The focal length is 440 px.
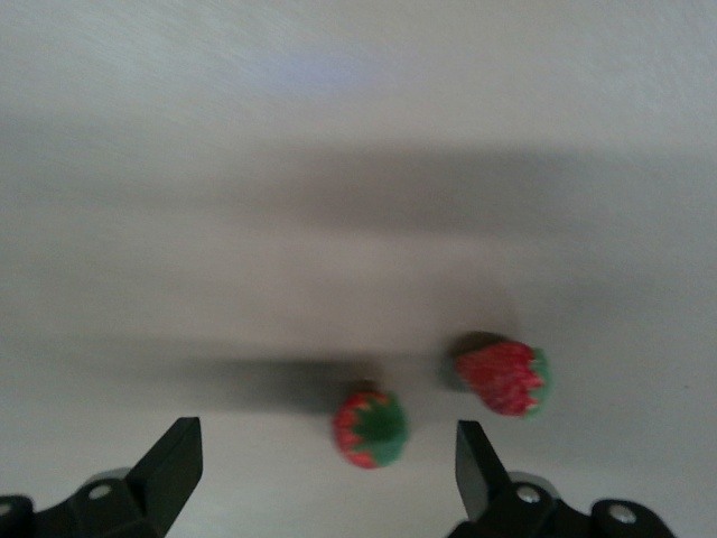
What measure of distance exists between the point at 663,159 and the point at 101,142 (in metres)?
0.21

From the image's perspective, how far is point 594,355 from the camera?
19.1 cm

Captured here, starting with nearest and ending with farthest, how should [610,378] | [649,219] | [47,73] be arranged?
[47,73]
[649,219]
[610,378]

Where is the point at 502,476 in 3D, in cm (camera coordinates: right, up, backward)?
(3.7, -5.5, -11.4)

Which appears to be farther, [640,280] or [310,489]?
[310,489]

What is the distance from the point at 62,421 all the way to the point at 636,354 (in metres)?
0.26

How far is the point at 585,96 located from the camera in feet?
0.50

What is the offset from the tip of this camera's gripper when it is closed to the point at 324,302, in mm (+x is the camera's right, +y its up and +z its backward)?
(-4, 47, -14)

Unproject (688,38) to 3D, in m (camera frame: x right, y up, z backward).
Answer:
(0.111, 0.079, -0.146)

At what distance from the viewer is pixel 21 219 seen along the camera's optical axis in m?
0.16

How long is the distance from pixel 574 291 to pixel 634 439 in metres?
0.09

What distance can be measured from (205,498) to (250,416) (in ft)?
0.19

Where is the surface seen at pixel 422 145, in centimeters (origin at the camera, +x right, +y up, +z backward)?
(2.2, 4.6, -15.7)

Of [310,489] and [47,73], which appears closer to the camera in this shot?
[47,73]

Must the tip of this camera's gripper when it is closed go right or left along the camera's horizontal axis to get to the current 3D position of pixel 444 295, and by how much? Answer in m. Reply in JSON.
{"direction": "right", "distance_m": 0.045}

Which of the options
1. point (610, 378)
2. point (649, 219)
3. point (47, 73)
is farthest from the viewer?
point (610, 378)

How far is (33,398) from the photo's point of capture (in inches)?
7.54

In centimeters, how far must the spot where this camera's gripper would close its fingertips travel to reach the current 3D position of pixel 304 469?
6.2

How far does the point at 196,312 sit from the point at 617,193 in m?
0.17

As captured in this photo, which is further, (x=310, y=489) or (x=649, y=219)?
(x=310, y=489)

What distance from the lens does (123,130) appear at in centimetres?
15.3

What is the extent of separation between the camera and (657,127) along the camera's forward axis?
0.16 metres

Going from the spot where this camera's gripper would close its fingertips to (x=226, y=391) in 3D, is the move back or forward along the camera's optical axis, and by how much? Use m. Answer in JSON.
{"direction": "forward", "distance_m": 0.029}

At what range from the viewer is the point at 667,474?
0.22m

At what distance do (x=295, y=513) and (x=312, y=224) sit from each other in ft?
0.50

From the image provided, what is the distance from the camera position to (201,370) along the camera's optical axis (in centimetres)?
18.9

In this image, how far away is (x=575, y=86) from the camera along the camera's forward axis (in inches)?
5.94
